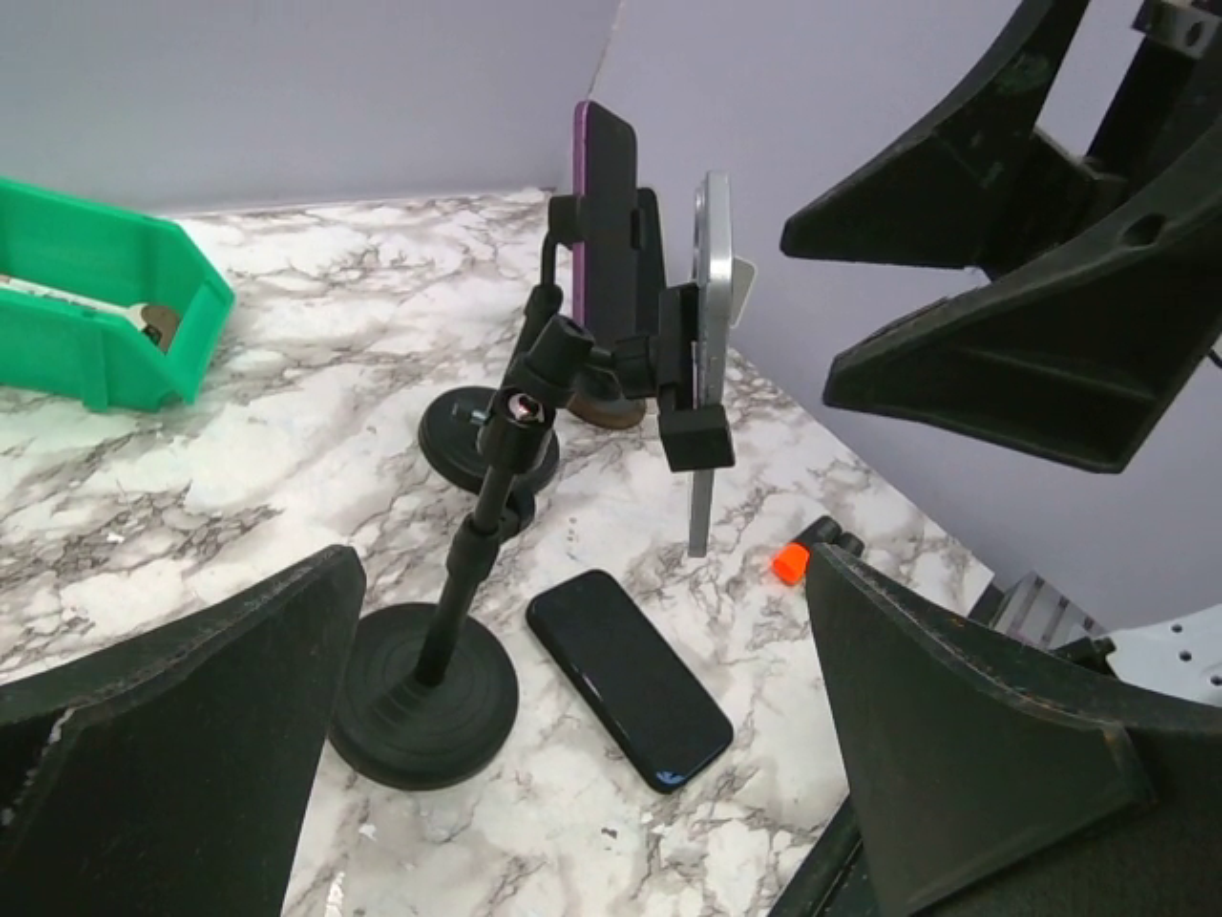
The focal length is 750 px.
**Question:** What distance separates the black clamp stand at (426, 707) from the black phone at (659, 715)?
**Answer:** Close to 14.7 cm.

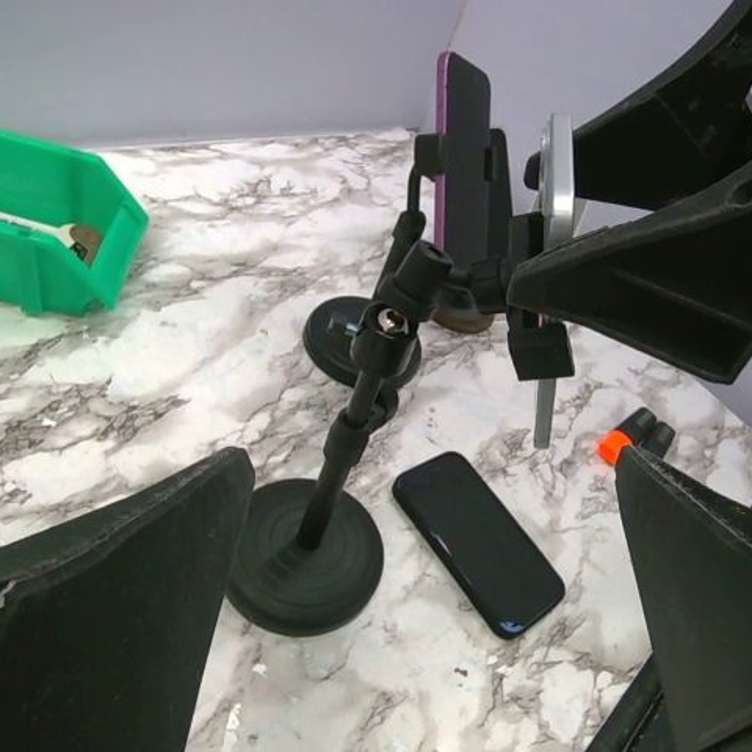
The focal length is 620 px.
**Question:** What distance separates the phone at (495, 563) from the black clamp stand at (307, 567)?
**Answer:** Close to 14.4 cm.

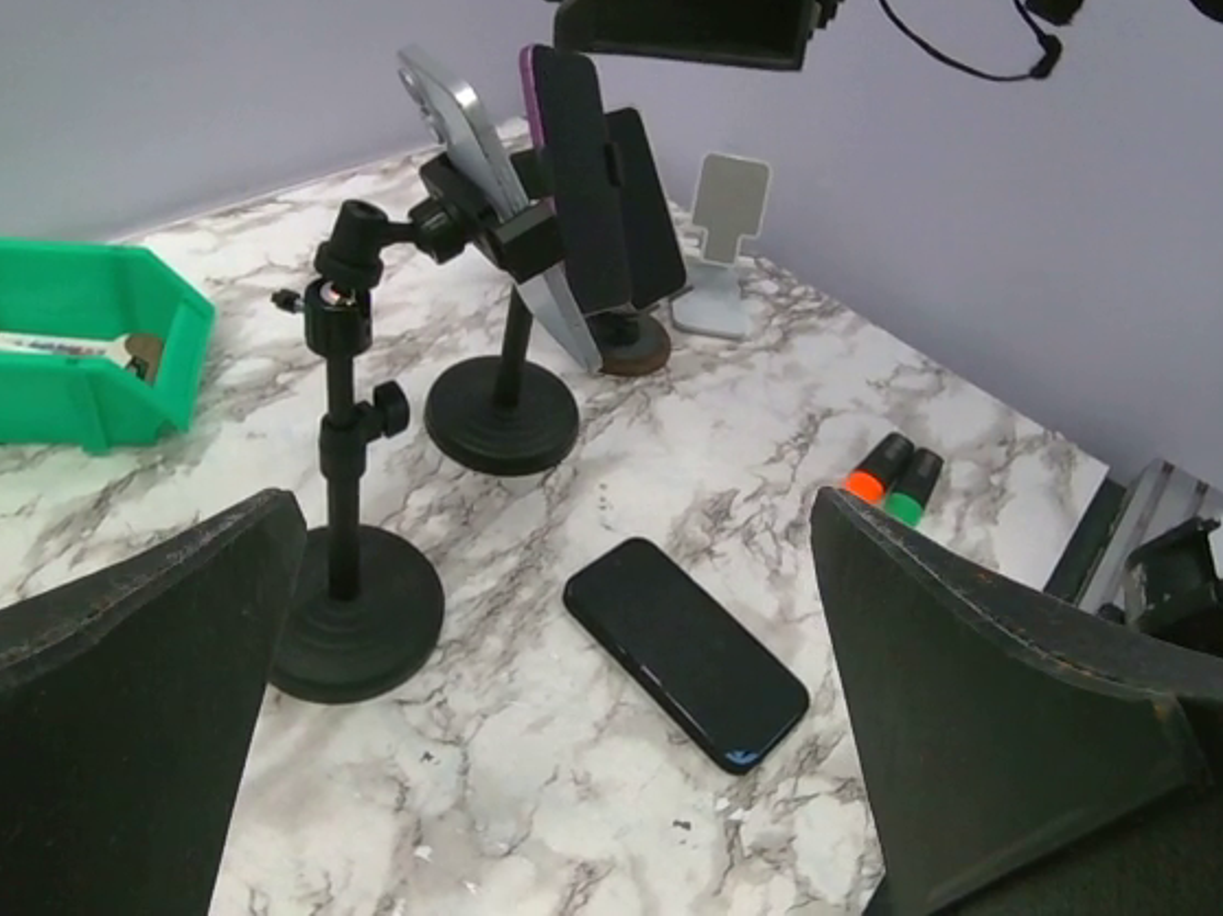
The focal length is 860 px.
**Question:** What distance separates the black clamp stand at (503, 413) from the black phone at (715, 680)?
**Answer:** Close to 23.6 cm.

